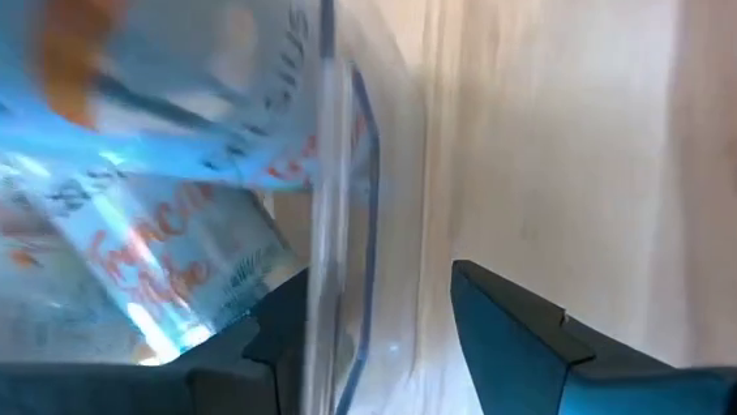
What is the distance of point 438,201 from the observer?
0.543 ft

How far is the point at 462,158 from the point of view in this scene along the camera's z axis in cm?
16.2

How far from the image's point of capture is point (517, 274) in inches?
6.04

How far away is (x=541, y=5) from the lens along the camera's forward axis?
154 mm

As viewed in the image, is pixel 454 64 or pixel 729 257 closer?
pixel 729 257

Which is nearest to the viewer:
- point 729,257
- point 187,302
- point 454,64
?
point 187,302

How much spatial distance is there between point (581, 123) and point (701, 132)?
0.034m

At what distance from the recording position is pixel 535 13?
6.08 inches

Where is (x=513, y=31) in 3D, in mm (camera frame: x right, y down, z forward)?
(54, -65, 157)

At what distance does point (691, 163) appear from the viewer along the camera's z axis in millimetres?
135

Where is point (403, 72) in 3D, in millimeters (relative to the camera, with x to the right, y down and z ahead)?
(14, -54, 169)

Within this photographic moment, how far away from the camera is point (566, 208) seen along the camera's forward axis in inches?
5.83

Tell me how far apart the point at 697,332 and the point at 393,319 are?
9.9cm

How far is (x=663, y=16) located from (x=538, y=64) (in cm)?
4.0

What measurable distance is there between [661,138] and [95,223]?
0.168 m

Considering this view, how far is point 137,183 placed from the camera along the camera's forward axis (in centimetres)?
9.9

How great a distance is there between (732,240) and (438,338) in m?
0.099

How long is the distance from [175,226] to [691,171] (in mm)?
155

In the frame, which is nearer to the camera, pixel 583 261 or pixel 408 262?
pixel 583 261

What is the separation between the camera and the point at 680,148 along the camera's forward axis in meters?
0.136

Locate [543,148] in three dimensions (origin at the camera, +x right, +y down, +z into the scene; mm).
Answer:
(62, -21, 152)

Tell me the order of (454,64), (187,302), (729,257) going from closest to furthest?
1. (187,302)
2. (729,257)
3. (454,64)

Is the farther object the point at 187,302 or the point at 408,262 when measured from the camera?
the point at 408,262
